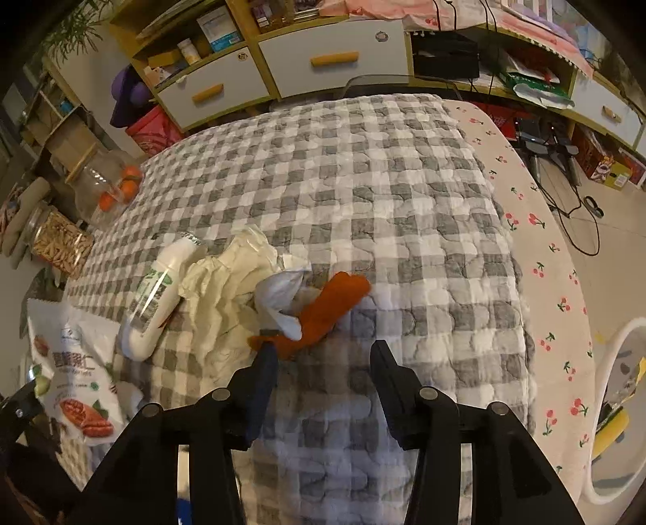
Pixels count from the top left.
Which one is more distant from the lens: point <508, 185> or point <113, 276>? point <113, 276>
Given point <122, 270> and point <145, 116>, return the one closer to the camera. point <122, 270>
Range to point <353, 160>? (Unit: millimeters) 201 mm
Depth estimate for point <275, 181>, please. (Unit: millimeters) 214 mm
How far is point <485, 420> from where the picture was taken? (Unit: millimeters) 61 mm
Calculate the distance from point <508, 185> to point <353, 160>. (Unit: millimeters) 143 mm
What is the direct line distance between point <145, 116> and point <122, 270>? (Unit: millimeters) 804 mm
